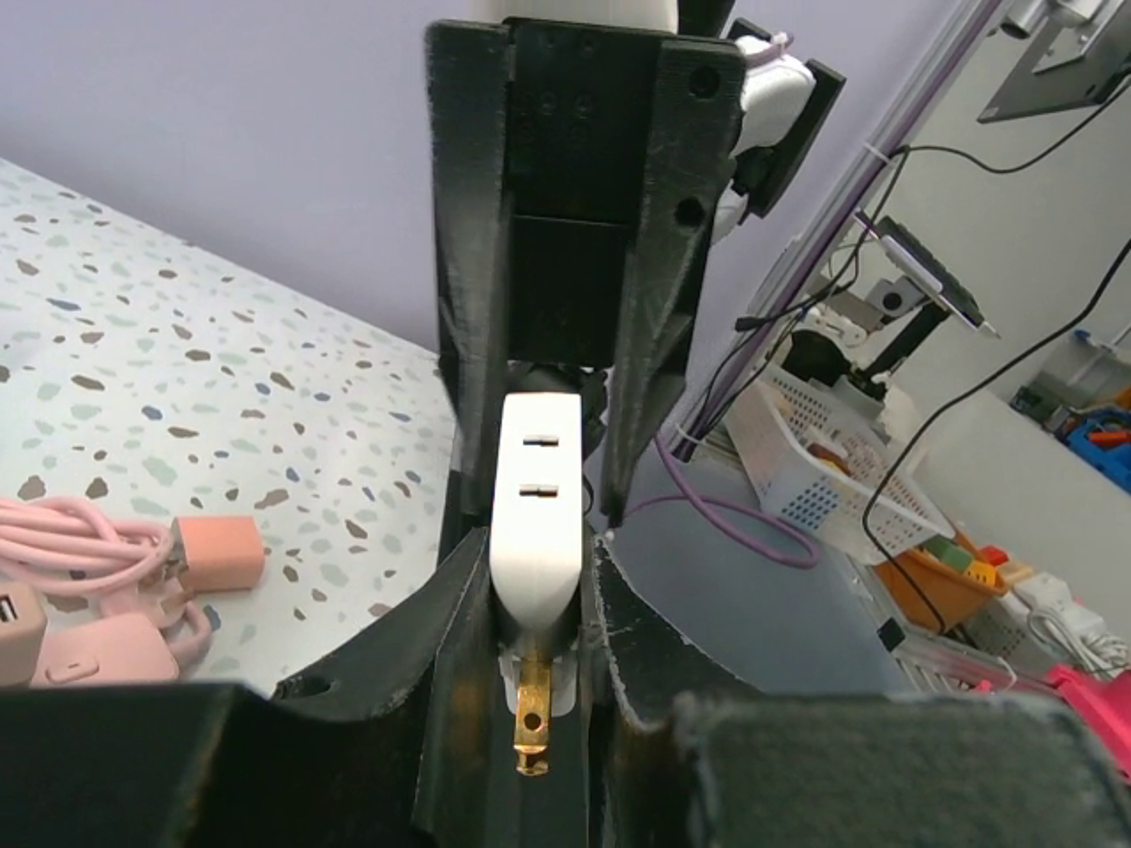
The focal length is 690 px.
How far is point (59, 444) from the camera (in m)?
0.420
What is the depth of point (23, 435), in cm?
41.3
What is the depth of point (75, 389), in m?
0.464
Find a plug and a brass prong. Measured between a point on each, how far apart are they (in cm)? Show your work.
Plug: pixel (539, 504), depth: about 12.8 cm
Brass prong: pixel (531, 728), depth: about 12.3 cm
Difference in the image plane: about 4.0 cm
Depth difference = 12.8 - 12.3 = 0.5 cm
Total distance = sqrt(difference in the image plane^2 + depth difference^2) = sqrt(4.0^2 + 0.5^2) = 4.0 cm
